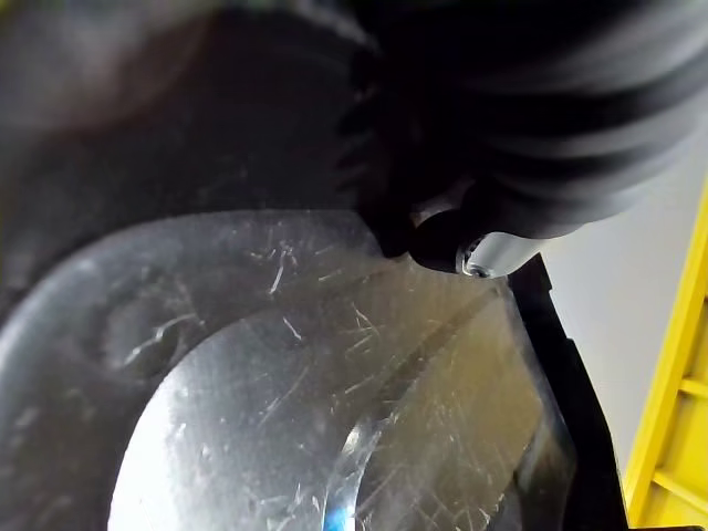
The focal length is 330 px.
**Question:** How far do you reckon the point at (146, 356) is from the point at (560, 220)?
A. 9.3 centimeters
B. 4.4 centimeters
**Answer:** A

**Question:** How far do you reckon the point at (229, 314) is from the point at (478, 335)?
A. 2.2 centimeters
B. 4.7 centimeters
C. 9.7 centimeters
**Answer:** C

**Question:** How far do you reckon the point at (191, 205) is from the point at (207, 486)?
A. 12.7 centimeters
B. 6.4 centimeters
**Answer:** B

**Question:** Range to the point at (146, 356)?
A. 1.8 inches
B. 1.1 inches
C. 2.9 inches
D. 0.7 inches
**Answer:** C

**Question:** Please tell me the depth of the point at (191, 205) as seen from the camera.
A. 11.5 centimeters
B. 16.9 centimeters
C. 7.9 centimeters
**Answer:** C

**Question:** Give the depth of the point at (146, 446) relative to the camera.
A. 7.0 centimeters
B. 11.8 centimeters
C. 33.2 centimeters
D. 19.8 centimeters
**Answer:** A

